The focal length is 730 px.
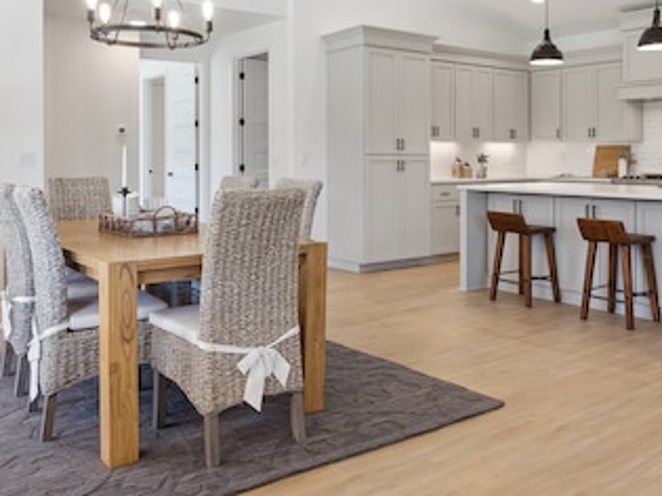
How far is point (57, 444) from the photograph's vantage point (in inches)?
119

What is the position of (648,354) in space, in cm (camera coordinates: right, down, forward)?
(182, 60, 413)

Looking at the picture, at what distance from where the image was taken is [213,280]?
2695 millimetres

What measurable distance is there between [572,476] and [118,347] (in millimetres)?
1714

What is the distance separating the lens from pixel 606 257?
5270 millimetres

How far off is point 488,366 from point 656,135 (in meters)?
5.03

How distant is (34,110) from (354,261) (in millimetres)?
3197

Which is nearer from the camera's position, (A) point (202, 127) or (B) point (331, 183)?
(B) point (331, 183)

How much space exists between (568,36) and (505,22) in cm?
78

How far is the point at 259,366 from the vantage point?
111 inches

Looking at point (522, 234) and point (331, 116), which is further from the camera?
point (331, 116)

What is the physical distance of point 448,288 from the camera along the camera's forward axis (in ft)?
20.5

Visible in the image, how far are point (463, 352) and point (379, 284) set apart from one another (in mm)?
2330

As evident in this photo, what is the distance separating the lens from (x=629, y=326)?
4681 millimetres

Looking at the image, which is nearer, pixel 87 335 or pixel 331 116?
pixel 87 335

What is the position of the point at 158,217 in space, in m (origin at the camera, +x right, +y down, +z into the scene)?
(-0.82, -0.15, 3.55)

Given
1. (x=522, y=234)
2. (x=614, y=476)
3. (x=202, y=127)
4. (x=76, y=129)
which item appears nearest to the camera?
(x=614, y=476)

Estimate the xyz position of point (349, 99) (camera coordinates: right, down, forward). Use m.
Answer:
(0.19, -1.49, 7.21)

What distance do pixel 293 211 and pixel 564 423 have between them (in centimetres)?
149

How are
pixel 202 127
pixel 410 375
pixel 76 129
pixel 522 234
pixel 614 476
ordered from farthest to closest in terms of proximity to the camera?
1. pixel 202 127
2. pixel 76 129
3. pixel 522 234
4. pixel 410 375
5. pixel 614 476

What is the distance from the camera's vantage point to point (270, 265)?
9.24ft

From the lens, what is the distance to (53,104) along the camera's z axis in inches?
276

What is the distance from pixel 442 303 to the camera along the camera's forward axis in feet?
18.6
